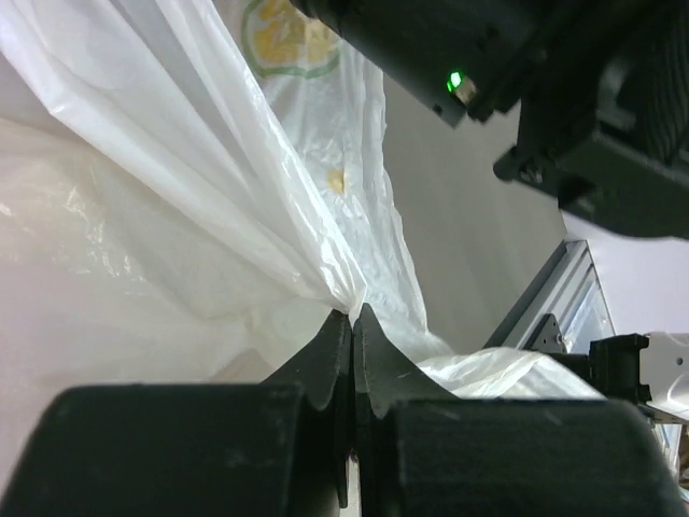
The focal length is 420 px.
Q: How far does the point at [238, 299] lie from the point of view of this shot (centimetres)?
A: around 24.0 centimetres
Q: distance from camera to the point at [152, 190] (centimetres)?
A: around 21.2 centimetres
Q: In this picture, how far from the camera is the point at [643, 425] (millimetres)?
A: around 34 millimetres
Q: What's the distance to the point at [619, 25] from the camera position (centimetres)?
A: around 10.5 centimetres
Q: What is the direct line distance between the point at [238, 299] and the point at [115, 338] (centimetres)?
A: around 6.4 centimetres
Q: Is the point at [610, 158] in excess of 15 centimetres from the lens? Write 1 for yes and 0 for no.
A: 0
